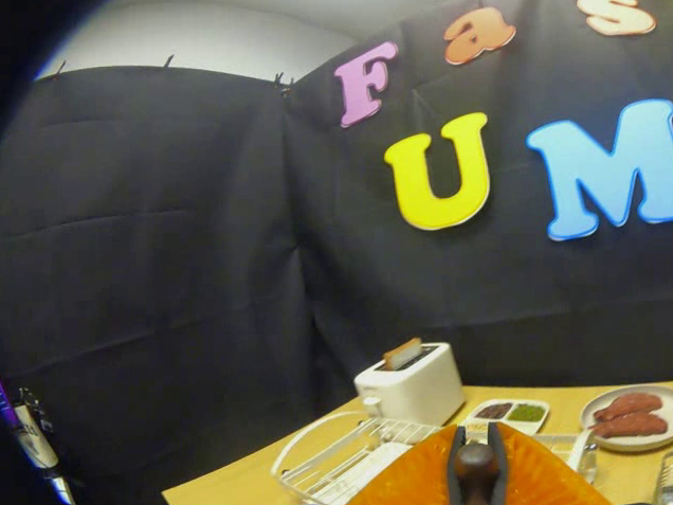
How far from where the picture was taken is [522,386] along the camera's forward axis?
0.673 meters

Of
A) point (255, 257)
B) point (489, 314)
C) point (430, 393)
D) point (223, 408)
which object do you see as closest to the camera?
point (430, 393)

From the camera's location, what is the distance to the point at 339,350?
112.2cm

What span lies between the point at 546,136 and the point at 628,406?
26.10 inches

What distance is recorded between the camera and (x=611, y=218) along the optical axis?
1.710 feet

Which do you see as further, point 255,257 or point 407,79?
point 255,257

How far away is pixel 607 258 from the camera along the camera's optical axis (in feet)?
1.732

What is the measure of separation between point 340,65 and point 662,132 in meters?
1.059

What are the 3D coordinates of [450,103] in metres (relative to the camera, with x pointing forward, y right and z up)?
(0.805, 0.255, 0.457)

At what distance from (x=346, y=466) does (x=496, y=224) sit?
0.651 m

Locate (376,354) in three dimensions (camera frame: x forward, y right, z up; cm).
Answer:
(100.3, 10.7, -34.7)

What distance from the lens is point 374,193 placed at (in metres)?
0.981

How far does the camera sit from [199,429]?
2.685ft

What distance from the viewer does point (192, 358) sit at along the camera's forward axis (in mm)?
876

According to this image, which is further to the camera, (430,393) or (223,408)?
(223,408)

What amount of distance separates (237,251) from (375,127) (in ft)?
1.890

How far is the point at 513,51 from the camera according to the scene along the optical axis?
0.667 metres
